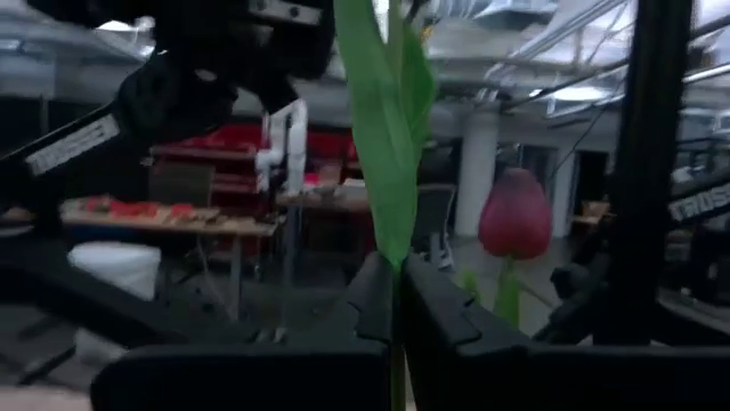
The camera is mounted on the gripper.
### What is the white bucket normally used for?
Holding or carrying things

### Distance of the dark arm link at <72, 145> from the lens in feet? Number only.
1.1

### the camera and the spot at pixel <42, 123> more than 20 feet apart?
No

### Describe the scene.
A dark gripper holds a green stem with leaves in the foreground, with black robot arms on both sides. A reddish-pink flower stands to the right. Behind is a blurry indoor workspace with tables, red items, a white bucket and a pale pillar.

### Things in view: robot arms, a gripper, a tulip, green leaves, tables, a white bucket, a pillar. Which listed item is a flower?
Tulip

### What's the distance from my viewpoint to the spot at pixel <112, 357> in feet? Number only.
6.6

